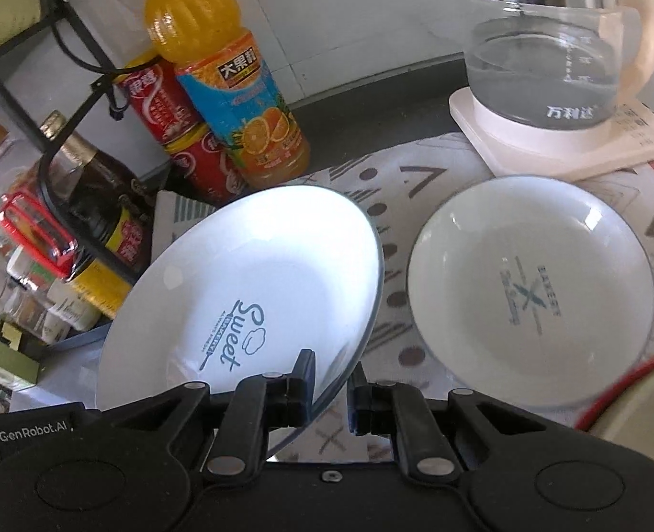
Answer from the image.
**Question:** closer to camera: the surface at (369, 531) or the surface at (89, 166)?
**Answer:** the surface at (369, 531)

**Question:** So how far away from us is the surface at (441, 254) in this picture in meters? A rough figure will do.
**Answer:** 0.24 m

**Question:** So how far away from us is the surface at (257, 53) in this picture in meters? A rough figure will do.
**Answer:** 0.28 m

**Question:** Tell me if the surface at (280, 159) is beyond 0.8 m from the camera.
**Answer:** no

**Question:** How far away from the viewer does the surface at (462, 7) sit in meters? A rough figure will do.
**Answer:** 0.21 m

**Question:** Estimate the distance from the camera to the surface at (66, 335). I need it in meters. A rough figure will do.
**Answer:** 0.38 m

